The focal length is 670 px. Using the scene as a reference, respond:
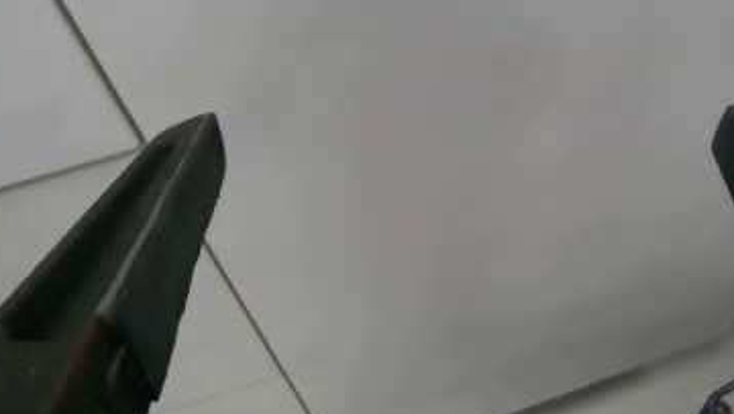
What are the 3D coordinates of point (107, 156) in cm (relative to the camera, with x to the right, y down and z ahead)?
(-9.9, -2.0, 26.4)

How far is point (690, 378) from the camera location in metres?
0.71

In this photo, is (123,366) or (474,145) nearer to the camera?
(123,366)

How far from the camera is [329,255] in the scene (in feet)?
1.15

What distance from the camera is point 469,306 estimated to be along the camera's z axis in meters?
0.44

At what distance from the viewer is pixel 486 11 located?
25.5 centimetres

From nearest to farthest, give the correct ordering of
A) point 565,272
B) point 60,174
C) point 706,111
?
point 60,174
point 706,111
point 565,272

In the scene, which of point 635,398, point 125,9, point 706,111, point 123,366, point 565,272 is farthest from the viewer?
point 635,398

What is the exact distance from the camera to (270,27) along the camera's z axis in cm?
23.7

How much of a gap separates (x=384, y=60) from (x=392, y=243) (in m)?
0.12

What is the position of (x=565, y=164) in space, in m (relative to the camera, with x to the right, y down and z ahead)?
(0.107, -0.023, 0.347)

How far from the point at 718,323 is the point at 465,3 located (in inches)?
19.80

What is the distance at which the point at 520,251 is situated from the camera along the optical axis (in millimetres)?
401

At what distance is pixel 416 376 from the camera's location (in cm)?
49.7

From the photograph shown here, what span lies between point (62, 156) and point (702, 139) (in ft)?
1.08

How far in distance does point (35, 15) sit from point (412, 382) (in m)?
0.37

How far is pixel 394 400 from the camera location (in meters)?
0.52

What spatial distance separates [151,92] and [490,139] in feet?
0.51

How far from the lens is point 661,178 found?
1.264 ft

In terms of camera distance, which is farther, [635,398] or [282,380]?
[635,398]

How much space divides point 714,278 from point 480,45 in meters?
0.38

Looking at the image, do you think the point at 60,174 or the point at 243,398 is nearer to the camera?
the point at 60,174

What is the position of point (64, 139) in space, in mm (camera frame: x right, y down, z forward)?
(-111, -25, 253)
